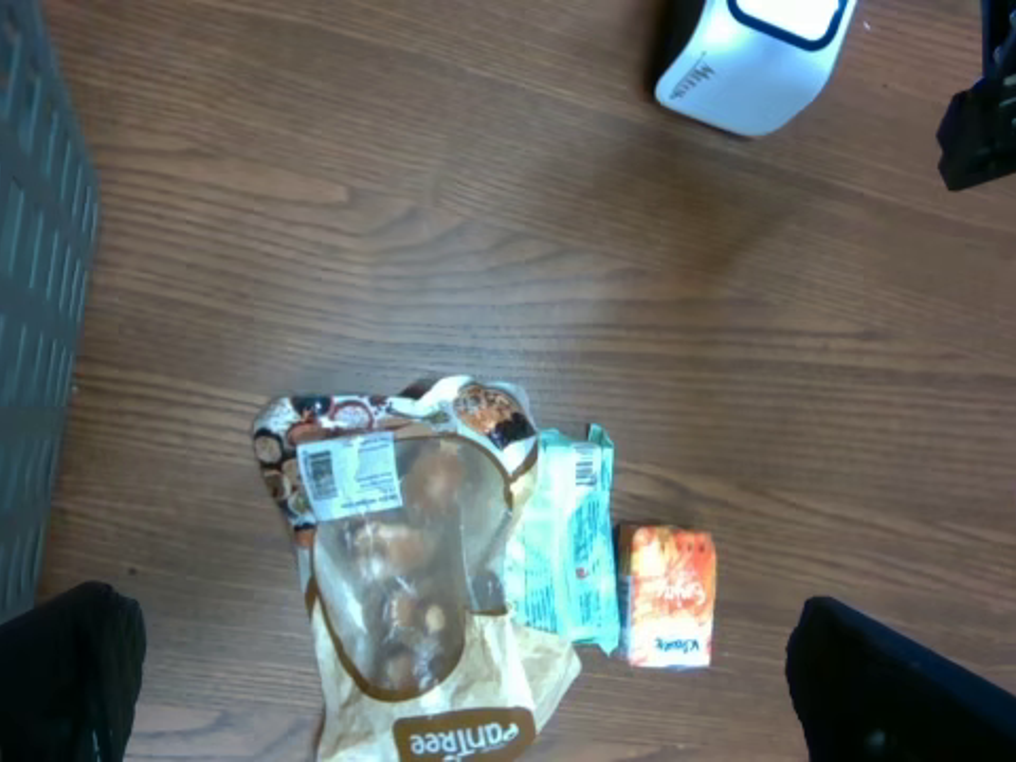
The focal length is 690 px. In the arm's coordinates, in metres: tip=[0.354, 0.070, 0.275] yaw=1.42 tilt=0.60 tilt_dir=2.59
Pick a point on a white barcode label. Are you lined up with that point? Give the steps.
White barcode label: pixel (346, 466)
Going straight down, the gripper lands at: (324, 496)
Error right in the picture ≈ 0.010 m
Error up in the picture ≈ 0.015 m
Picture right, in the arm's axes = (cos(yaw), sin(yaw)) = (cos(1.42), sin(1.42)) = (0.150, 0.989)
Picture up, in the arm's axes = (-sin(yaw), cos(yaw)) = (-0.989, 0.150)
Move = error right × picture right + error up × picture up = 0.010 × (0.150, 0.989) + 0.015 × (-0.989, 0.150) = (-0.013, 0.012) m
Target = tip + move = (0.354, 0.070) + (-0.013, 0.012) = (0.341, 0.082) m
Distance to move = √((-0.013)² + 0.012²) = 0.018 m
Lined up (within 0.02 m)? 0.018 < 0.02, so yes
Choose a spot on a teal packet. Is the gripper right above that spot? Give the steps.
Teal packet: pixel (557, 557)
Going straight down, the gripper lands at: (324, 496)
Error right in the picture ≈ 0.126 m
Error up in the picture ≈ -0.035 m
Picture right, in the arm's axes = (cos(yaw), sin(yaw)) = (cos(1.42), sin(1.42)) = (0.150, 0.989)
Picture up, in the arm's axes = (-sin(yaw), cos(yaw)) = (-0.989, 0.150)
Move = error right × picture right + error up × picture up = 0.126 × (0.150, 0.989) + (-0.035) × (-0.989, 0.150) = (0.054, 0.119) m
Target = tip + move = (0.354, 0.070) + (0.054, 0.119) = (0.408, 0.189) m
Distance to move = √(0.054² + 0.119²) = 0.131 m
Lined up (within 0.02 m)? 0.131 ≥ 0.02, so no
